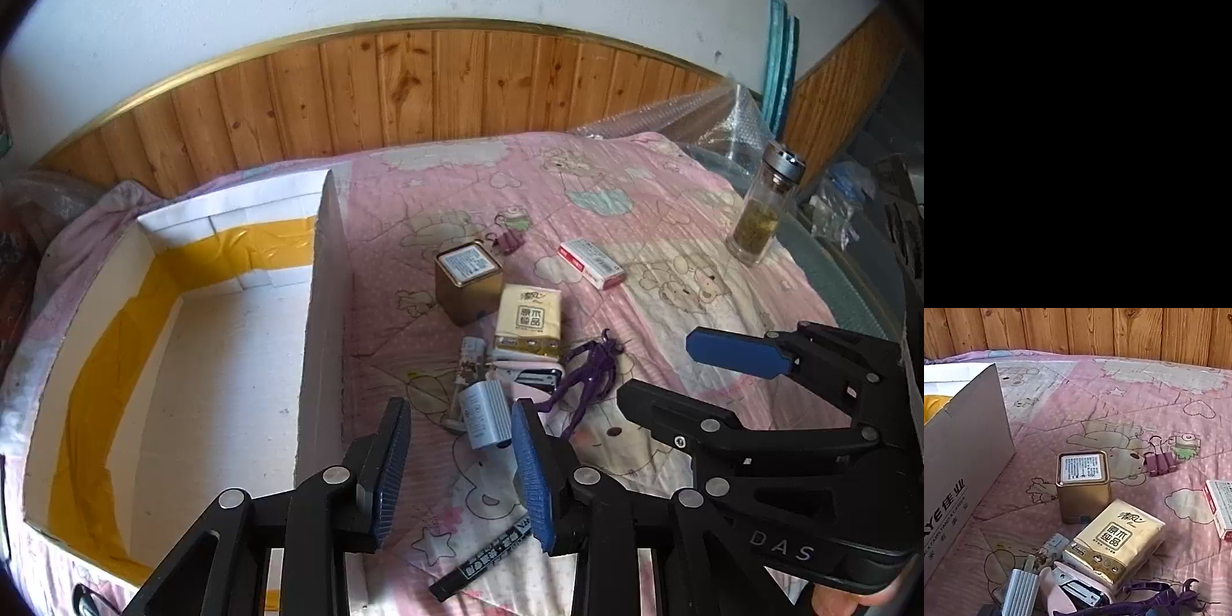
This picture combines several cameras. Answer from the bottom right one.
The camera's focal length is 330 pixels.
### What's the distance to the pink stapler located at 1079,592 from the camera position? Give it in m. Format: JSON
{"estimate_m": 0.229}

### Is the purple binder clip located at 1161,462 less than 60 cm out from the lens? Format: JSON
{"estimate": true}

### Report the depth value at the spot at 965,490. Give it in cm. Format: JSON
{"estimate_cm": 30.2}

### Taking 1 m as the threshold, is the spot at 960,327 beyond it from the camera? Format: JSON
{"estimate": false}

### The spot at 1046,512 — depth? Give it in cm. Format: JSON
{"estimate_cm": 31.7}

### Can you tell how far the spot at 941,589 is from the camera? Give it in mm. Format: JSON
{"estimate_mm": 254}

